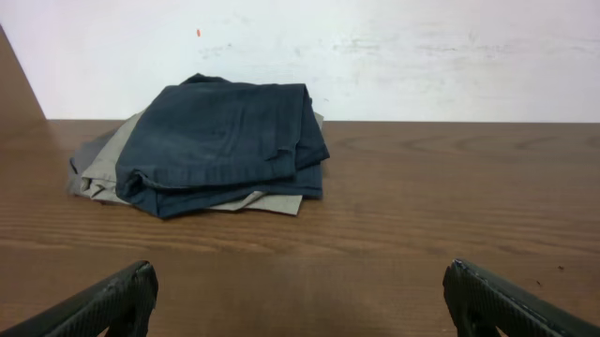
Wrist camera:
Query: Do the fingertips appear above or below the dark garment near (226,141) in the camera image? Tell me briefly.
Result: The fingertips appear below the dark garment near (226,141) in the camera image.
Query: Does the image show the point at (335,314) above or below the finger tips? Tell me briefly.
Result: In the image, the point at (335,314) is below the finger tips.
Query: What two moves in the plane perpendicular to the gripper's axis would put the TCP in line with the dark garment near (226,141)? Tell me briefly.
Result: It's 97 millimeters left and 68 millimeters down.
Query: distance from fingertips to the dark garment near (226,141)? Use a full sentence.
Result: The distance separating the dark garment near (226,141) from the fingertips is 317 millimeters.
